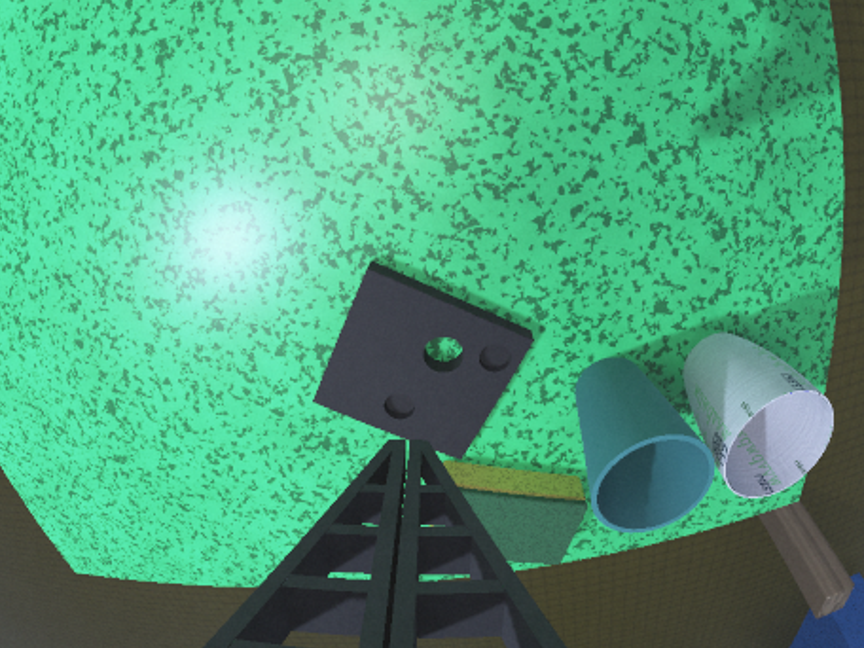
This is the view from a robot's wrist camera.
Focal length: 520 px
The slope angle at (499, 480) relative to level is 89 deg.
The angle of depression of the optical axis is 65 deg.
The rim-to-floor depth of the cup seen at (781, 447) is 0.09 meters.
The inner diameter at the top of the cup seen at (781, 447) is 0.07 meters.
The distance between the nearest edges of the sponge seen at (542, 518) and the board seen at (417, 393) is 0.01 meters.
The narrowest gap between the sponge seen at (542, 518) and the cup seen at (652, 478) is 0.05 meters.
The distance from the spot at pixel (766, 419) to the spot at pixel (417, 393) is 0.22 meters.
